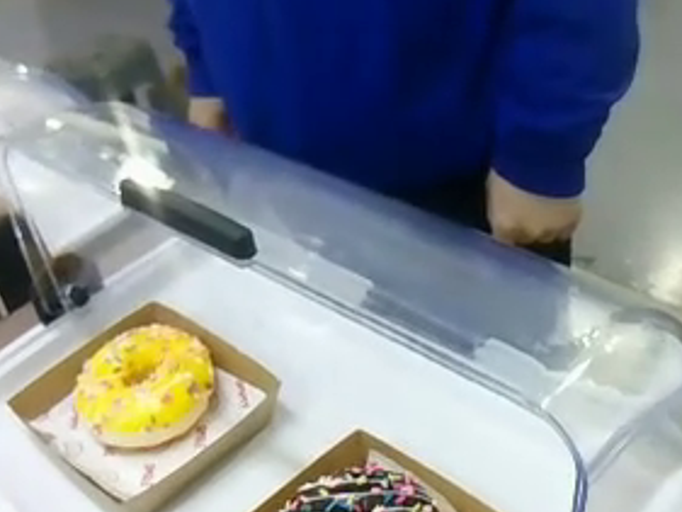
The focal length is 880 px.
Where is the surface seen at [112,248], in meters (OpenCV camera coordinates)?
(-0.170, -0.008, 0.642)

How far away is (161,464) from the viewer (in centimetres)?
52.6

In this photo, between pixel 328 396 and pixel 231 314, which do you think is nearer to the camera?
pixel 328 396

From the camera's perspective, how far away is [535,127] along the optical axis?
2.353ft

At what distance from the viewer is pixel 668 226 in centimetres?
224.5

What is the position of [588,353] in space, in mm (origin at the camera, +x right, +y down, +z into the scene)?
(98, 37, 338)

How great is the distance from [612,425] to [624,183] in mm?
2260

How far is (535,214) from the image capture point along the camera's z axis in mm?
774

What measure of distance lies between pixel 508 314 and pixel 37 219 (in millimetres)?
382

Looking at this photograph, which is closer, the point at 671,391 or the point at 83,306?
the point at 671,391

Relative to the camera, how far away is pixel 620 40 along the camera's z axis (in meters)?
0.675

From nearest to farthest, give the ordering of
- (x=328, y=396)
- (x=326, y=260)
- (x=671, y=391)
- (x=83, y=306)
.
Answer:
(x=671, y=391)
(x=326, y=260)
(x=328, y=396)
(x=83, y=306)

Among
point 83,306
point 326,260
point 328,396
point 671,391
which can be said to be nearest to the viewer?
point 671,391

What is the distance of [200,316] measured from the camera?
25.48 inches

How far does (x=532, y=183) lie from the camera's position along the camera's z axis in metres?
0.753

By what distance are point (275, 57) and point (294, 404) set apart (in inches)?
13.80

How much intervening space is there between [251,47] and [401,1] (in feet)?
0.531

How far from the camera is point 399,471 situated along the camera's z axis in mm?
472

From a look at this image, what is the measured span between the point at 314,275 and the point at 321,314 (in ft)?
0.849

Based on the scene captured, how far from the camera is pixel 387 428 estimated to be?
1.760 ft

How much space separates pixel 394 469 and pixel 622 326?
6.87 inches

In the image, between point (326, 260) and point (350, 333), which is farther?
point (350, 333)

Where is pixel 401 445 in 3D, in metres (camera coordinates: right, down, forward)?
(0.037, 0.114, 0.523)
